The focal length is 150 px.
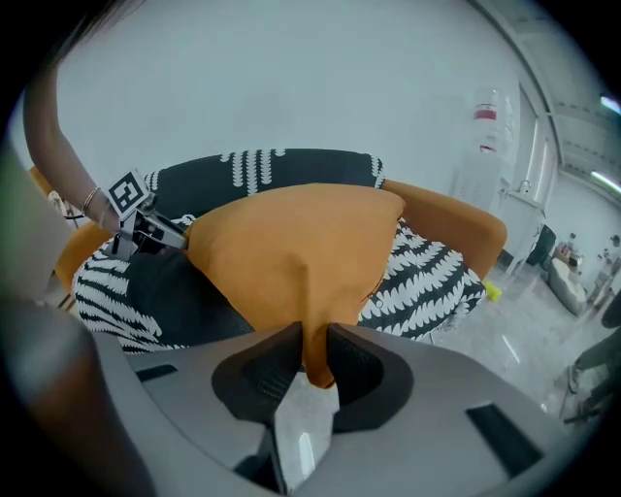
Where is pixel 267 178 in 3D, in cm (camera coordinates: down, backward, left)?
(-32.6, -63.7, 21.0)

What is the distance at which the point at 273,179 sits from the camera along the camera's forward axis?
0.641 meters

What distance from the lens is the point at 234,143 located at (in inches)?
23.88

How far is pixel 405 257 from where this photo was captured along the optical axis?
294 millimetres

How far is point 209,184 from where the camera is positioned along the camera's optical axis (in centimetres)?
61.9

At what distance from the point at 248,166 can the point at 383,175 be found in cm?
67.4

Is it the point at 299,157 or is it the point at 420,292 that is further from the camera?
the point at 299,157

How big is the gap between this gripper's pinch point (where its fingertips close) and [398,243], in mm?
335

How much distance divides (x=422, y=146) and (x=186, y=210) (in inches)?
57.01

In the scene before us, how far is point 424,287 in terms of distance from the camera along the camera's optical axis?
0.256 metres

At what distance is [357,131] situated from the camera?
0.641 meters

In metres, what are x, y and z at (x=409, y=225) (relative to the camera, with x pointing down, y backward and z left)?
(-0.082, -0.491, -0.369)

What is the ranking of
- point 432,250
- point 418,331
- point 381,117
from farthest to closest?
point 381,117 → point 432,250 → point 418,331

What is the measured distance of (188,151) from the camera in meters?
0.578

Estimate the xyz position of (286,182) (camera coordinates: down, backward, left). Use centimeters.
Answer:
(-30.8, -65.1, 11.9)

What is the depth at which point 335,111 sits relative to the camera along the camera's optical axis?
0.581 m

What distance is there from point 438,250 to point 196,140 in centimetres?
114.6

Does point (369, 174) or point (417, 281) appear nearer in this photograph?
point (417, 281)

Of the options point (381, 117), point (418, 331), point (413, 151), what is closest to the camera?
point (418, 331)

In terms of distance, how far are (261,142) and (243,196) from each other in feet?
0.967

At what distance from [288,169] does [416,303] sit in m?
0.695

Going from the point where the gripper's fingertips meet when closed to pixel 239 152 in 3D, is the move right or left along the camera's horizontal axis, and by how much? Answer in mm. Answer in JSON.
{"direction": "left", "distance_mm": 352}

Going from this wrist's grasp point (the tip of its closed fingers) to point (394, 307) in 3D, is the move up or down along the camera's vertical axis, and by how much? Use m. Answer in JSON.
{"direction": "down", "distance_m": 0.063}

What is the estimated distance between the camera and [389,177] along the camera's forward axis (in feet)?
2.560

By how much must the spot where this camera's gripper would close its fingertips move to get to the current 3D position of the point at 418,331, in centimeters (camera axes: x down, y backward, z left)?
(11.9, -13.1, -22.6)

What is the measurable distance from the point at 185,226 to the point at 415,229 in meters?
0.923

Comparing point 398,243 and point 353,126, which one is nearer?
point 398,243
